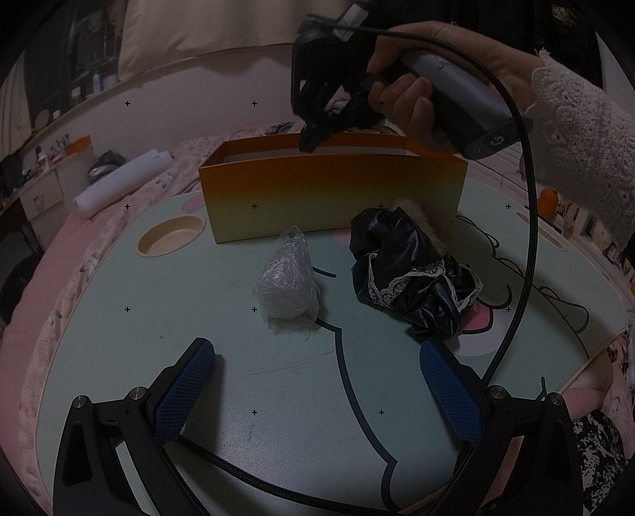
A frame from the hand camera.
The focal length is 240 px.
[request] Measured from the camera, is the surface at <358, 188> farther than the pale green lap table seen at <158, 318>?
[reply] yep
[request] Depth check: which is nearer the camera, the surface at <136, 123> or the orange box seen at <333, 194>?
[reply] the orange box seen at <333, 194>
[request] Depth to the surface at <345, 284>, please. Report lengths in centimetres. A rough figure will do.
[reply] approximately 16 centimetres
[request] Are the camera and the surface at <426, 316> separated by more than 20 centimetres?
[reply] nope
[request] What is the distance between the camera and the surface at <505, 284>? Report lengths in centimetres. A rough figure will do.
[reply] approximately 16 centimetres
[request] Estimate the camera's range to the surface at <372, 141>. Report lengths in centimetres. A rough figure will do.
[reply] approximately 28 centimetres
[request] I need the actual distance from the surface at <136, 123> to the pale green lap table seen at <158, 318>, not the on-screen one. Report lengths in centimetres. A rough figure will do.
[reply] approximately 150 centimetres
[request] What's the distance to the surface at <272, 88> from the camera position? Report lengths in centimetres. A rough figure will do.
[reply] approximately 111 centimetres
